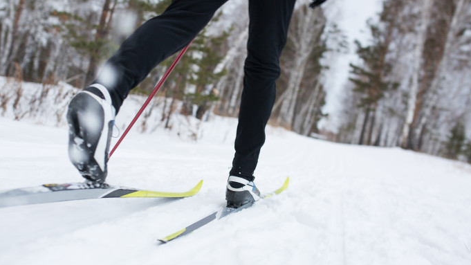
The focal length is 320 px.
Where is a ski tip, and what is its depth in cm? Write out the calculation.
Pixel: (165, 194)
Opposite edges: (121, 196), (200, 189)
Size in the image = √((200 − 121)² + (196 − 189)²) = 79 px
Actual size ≈ 30.3 cm
Distance = focal length × actual size / size in the image = 320 × 30.3 / 79 = 122.7 cm
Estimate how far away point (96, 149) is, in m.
0.95
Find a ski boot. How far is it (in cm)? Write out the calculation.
Pixel: (90, 131)
Opposite edges: (90, 181), (92, 84)
Size in the image = √((92 − 90)² + (181 − 84)²) = 97 px
Actual size ≈ 27.9 cm
Distance = focal length × actual size / size in the image = 320 × 27.9 / 97 = 92.0 cm
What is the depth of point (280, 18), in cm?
124.3
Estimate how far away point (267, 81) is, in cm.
130.8
